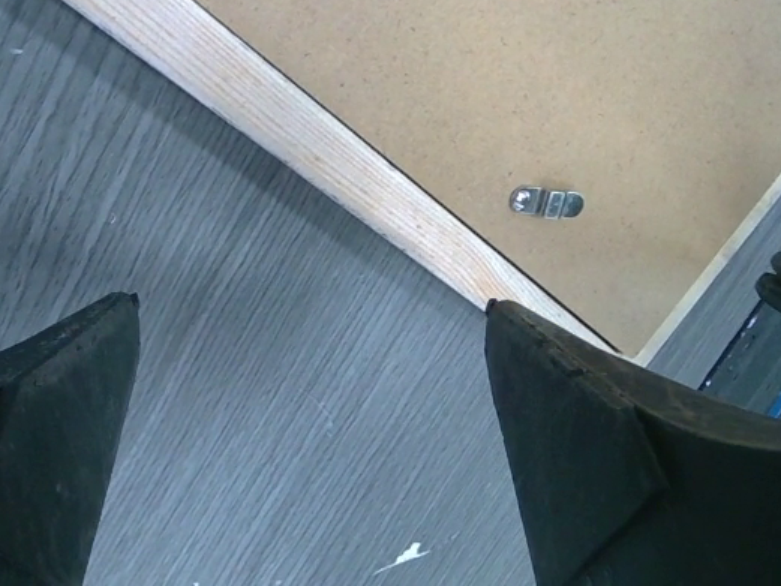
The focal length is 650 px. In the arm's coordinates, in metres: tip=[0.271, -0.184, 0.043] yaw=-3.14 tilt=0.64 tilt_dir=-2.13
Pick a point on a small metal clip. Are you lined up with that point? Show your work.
Small metal clip: pixel (538, 203)
Where the gripper would land if lowered straight down: (269, 261)
Offset right in the image ≈ 0.072 m
Offset up in the image ≈ 0.014 m
Image right, in the arm's axes = (cos(yaw), sin(yaw)) = (cos(-3.14), sin(-3.14)) = (-1.000, -0.002)
Image up, in the arm's axes = (-sin(yaw), cos(yaw)) = (0.002, -1.000)
Move = offset right * image right + offset up * image up = 0.072 * (-1.000, -0.002) + 0.014 * (0.002, -1.000) = (-0.072, -0.014) m
Goal = tip + move = (0.271, -0.184) + (-0.072, -0.014) = (0.199, -0.198) m
Length of the move = sqrt((-0.072)^2 + (-0.014)^2) = 0.073 m
Lined up (within 0.02 m)? 0.073 >= 0.02, so no
